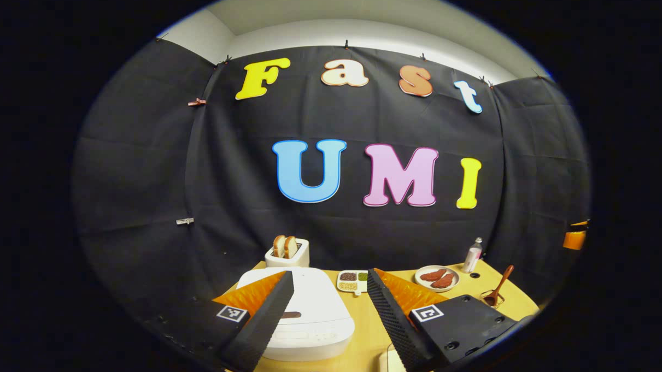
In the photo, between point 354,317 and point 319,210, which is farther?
point 319,210

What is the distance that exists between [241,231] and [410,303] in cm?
87.8

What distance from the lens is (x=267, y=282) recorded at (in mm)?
106

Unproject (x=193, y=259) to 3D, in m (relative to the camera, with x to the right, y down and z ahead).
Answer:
(-0.758, 0.451, 0.661)

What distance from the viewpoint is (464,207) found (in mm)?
724

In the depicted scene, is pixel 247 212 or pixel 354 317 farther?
pixel 247 212

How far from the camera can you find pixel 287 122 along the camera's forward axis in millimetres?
742

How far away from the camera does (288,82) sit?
727 mm

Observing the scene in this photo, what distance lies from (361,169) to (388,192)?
0.554 feet

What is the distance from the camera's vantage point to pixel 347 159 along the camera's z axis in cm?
74.6

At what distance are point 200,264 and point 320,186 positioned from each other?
855mm

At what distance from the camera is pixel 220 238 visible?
751 mm

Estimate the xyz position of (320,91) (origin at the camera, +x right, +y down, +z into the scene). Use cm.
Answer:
(-4.9, -52.0, 73.2)

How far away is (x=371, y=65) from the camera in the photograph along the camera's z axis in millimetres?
712

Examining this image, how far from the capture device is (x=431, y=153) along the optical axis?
2.376 ft

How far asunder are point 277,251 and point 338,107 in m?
0.729

